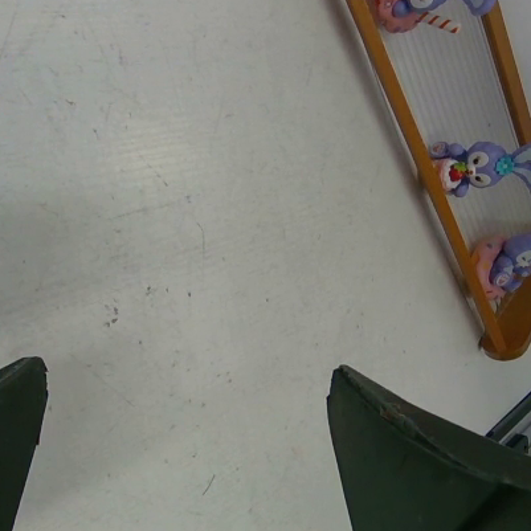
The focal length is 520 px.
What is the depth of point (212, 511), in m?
0.33
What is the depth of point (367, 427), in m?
0.11
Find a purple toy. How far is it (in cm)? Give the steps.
Pixel: (480, 166)
Opposite edges: (489, 142), (489, 186)
Size in pixels = 186 - 142 = 44 px
Physical size ≈ 3.4 cm
Depth = focal length × physical size / size in pixels = 520 × 3.4 / 44 = 40.2 cm
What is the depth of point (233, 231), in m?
0.32
